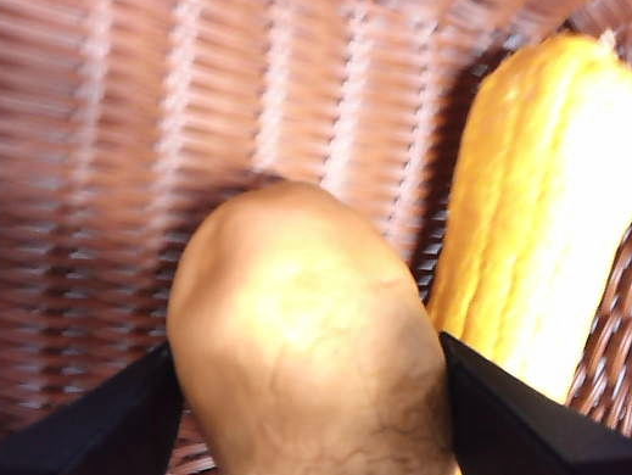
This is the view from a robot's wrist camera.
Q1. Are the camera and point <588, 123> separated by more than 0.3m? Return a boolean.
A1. False

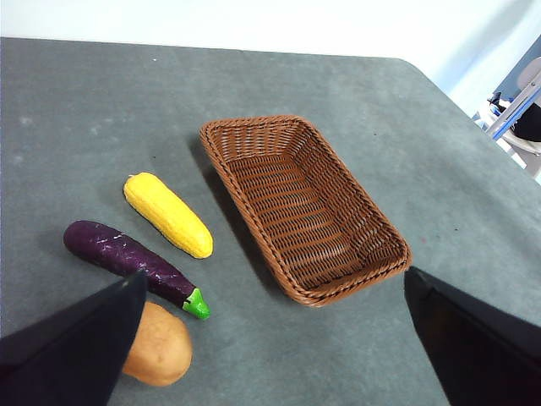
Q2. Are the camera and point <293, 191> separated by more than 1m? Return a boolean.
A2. False

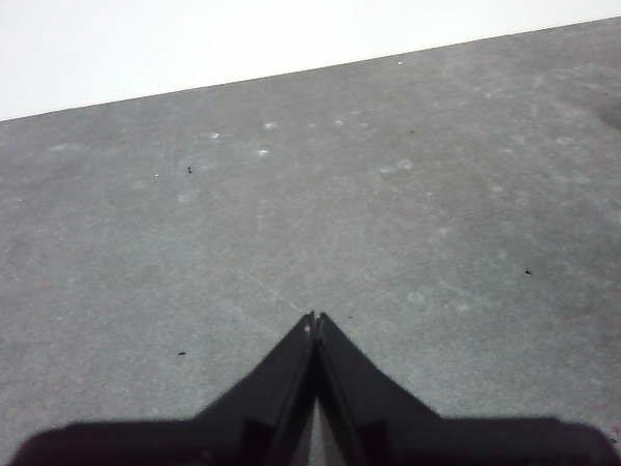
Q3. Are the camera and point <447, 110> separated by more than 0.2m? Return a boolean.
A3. True

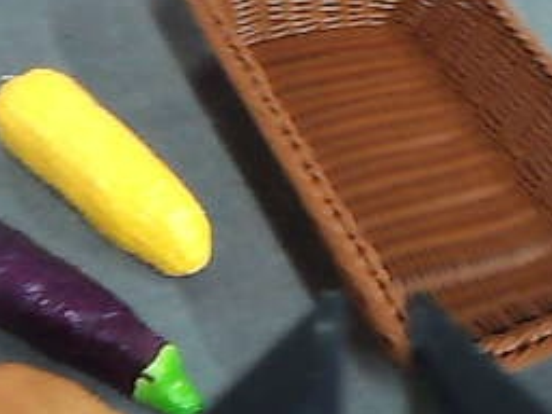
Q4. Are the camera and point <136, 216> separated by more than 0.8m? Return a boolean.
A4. False

